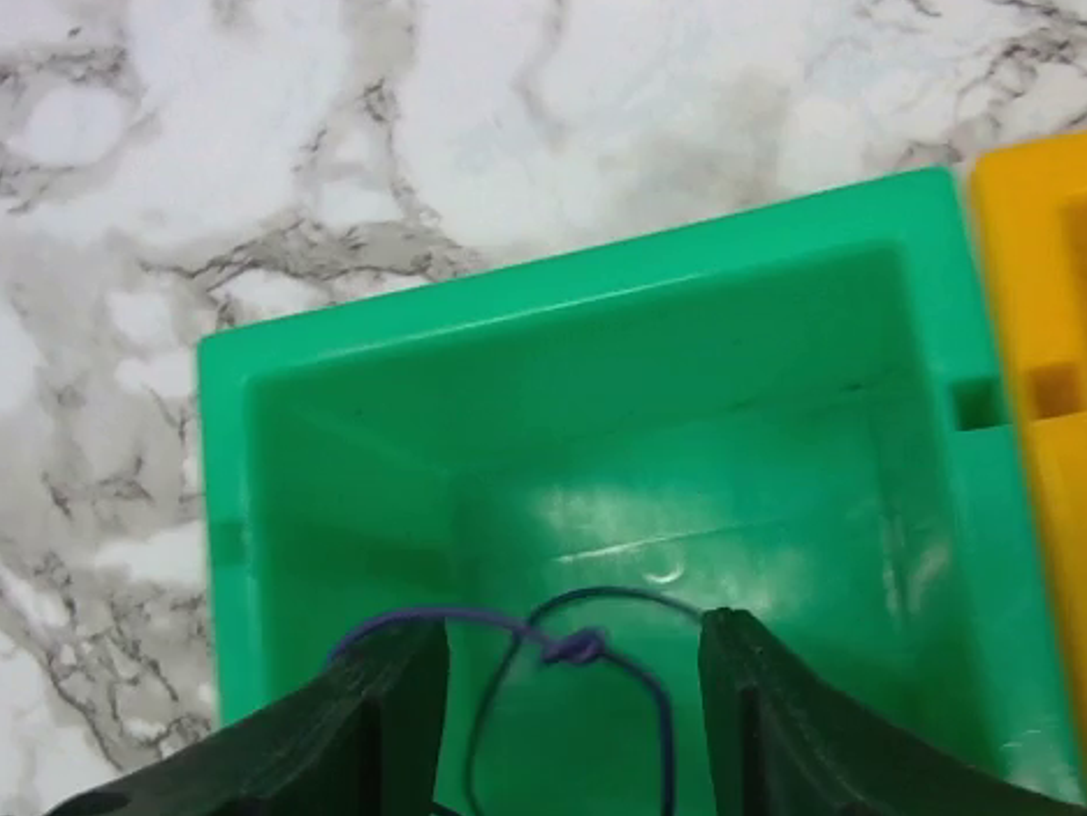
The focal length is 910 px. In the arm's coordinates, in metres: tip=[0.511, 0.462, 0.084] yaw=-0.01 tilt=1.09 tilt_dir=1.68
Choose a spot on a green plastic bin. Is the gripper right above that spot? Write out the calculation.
Green plastic bin: at (740, 411)
Going straight down, the gripper lands at: (640, 648)
Offset right in the picture ≈ 0.024 m
Offset up in the picture ≈ 0.050 m
Picture right, in the arm's axes = (cos(yaw), sin(yaw)) = (cos(-0.01), sin(-0.01)) = (1.000, -0.010)
Picture up, in the arm's axes = (-sin(yaw), cos(yaw)) = (0.010, 1.000)
Move = offset right × picture right + offset up × picture up = 0.024 × (1.000, -0.010) + 0.050 × (0.010, 1.000) = (0.025, 0.050) m
Goal = tip + move = (0.511, 0.462) + (0.025, 0.050) = (0.536, 0.512) m
Distance to move = √(0.025² + 0.050²) = 0.056 m
Lined up (within 0.02 m)? 0.056 ≥ 0.02, so no
